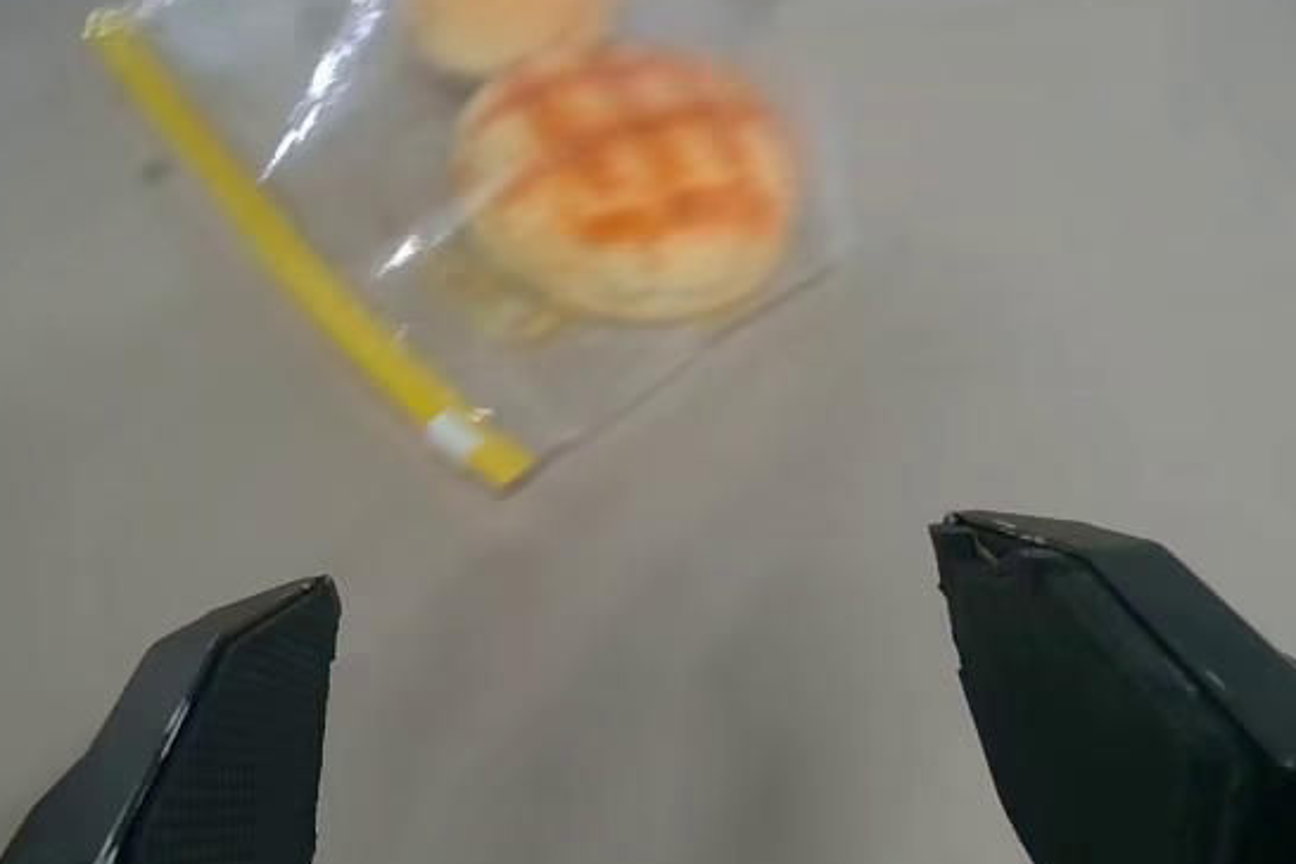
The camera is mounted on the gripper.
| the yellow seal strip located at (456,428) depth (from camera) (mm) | 196 |
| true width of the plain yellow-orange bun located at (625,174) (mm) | 82 |
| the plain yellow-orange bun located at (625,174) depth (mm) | 212 |
